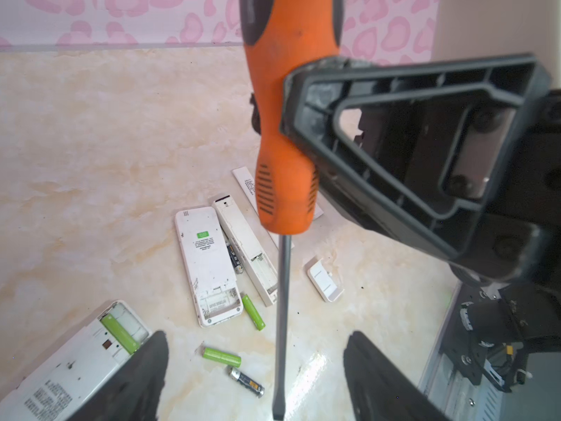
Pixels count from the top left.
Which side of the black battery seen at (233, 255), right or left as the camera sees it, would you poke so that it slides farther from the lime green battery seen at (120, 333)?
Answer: Left.
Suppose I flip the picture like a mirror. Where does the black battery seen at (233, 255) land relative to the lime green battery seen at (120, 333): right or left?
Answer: Left.
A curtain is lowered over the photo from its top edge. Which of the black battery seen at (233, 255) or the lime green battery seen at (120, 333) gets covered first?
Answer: The black battery.
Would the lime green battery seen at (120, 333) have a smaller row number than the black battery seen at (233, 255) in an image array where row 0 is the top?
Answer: No.
